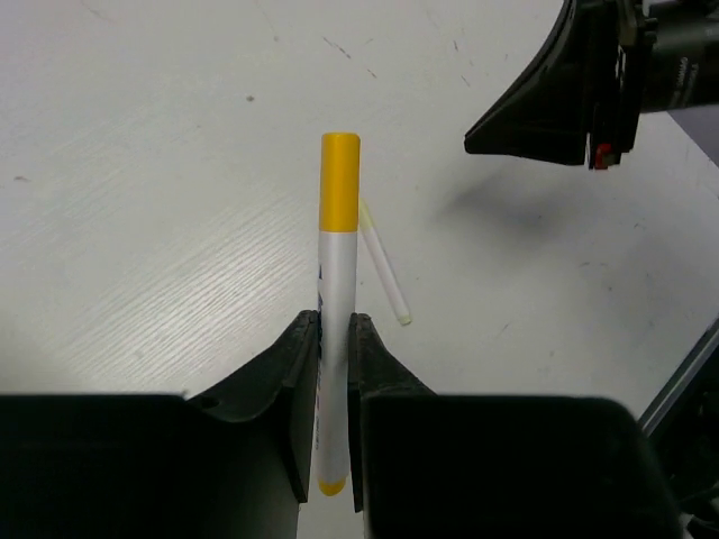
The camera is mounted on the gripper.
1. What would you say the width of the yellow cap seen at (340,146) is?
1.2 cm
2. Guess how far the yellow cap seen at (340,146) is from the lens.
A) 6.6 cm
B) 13.6 cm
C) 56.8 cm
D) 27.8 cm
B
3. Need to know how long the yellow cap seen at (340,146) is before moving on.
A) 3.0 cm
B) 1.5 cm
A
